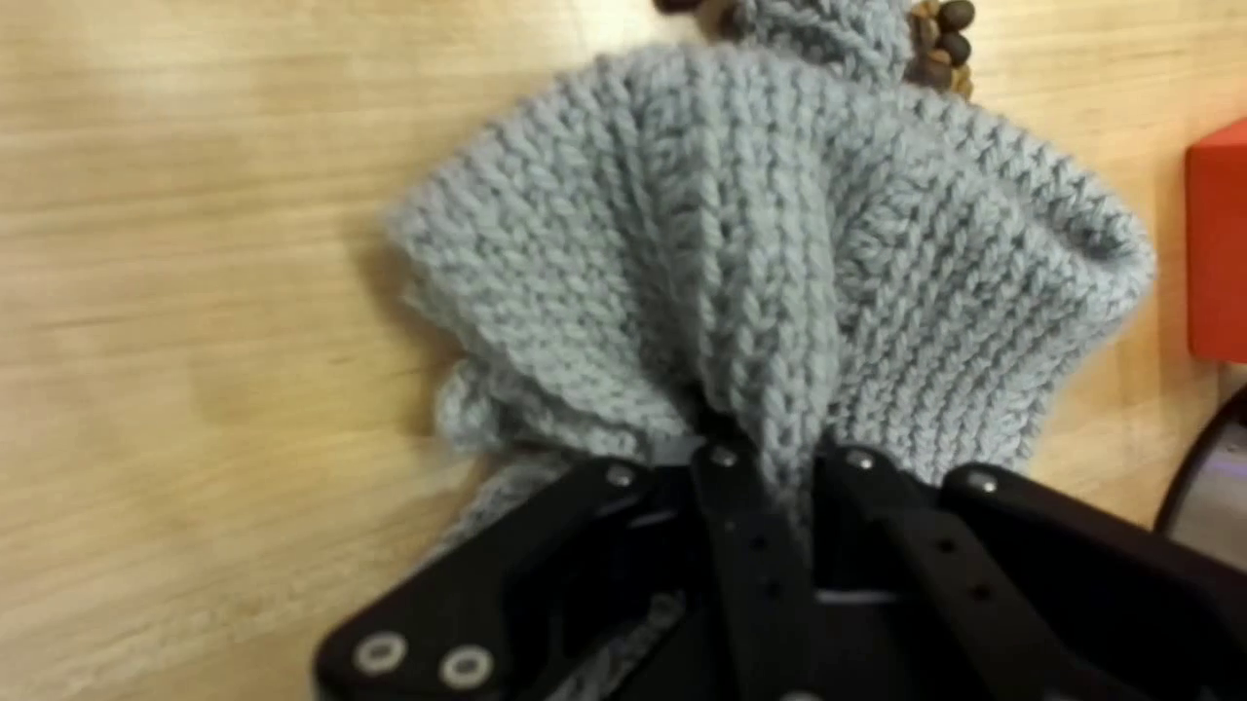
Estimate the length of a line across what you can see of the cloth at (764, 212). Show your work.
Actual size ≈ 7.8 cm
Edge pixels: (728, 40), (815, 449)
Size in pixels = √((815 − 728)² + (449 − 40)²) = 418 px
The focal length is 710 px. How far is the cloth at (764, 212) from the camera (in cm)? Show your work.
Distance = focal length × actual size / size in pixels = 710 × 7.8 / 418 = 13.2 cm
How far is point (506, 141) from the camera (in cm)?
12.6
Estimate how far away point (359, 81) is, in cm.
12.9
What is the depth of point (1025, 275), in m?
0.137
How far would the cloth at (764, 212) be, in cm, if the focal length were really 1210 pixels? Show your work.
Distance = focal length × actual size / size in pixels = 1210 × 7.8 / 418 = 22.6 cm
